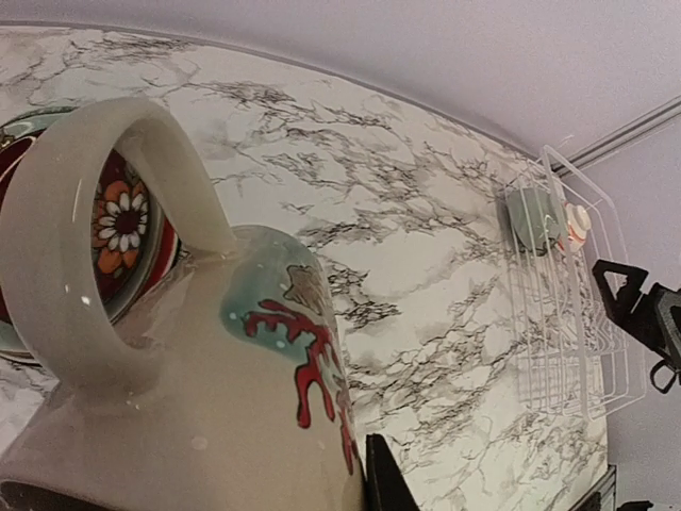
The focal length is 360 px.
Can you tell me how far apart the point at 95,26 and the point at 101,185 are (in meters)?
0.254

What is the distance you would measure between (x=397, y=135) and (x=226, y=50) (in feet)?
0.836

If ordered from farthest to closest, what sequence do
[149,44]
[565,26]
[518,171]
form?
[518,171] > [565,26] > [149,44]

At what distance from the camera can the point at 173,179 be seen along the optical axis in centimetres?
8.3

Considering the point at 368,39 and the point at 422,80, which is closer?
the point at 368,39

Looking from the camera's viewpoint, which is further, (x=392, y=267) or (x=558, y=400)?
(x=558, y=400)

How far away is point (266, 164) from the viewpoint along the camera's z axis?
35.6 cm

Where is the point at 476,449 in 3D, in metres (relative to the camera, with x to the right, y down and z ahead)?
(0.159, 0.231, 0.383)

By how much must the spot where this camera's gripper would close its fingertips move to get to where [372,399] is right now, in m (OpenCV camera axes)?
(0.024, 0.082, 0.244)

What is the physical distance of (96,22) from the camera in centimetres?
29.1

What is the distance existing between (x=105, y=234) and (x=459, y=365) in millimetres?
389

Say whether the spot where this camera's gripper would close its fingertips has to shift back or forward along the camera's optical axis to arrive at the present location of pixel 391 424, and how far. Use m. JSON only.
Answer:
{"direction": "forward", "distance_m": 0.245}

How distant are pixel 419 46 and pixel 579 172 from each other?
0.352m

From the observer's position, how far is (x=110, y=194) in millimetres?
231

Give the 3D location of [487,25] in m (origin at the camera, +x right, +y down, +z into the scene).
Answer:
(0.193, -0.325, 0.392)

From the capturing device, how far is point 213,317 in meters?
0.078

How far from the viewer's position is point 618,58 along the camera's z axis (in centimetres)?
41.7

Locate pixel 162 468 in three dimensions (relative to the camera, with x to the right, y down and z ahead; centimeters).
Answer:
(-2.6, 2.9, 4.0)

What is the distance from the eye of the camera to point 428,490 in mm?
335

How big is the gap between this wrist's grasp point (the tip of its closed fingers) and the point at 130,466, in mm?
67

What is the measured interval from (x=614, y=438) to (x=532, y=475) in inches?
14.25

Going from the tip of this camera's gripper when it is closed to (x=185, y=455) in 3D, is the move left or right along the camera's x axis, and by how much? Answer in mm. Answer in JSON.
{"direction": "left", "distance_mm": 24}

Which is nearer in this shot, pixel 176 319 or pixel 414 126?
pixel 176 319

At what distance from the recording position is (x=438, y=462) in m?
0.352

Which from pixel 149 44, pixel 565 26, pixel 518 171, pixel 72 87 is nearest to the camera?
pixel 72 87

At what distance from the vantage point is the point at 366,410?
33.0 cm

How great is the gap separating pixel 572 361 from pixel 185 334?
0.681 meters
